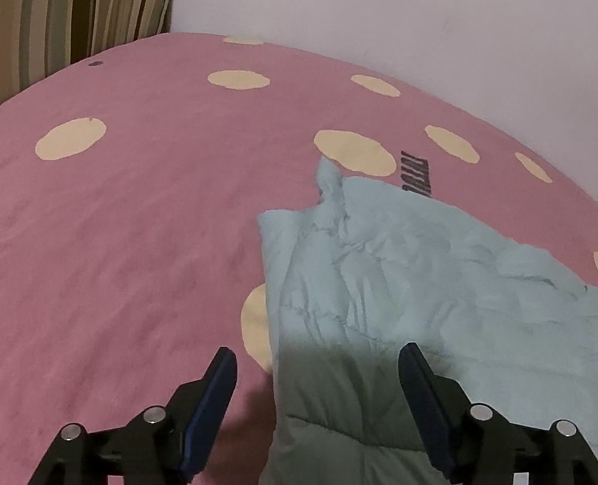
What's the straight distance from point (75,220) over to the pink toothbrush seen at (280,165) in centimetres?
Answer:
I can't spot any pink toothbrush.
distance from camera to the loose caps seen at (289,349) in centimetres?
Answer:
I don't see the loose caps anywhere in the frame.
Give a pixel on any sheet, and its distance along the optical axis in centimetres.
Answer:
(417,175), 37.4 cm
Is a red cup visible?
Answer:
nope
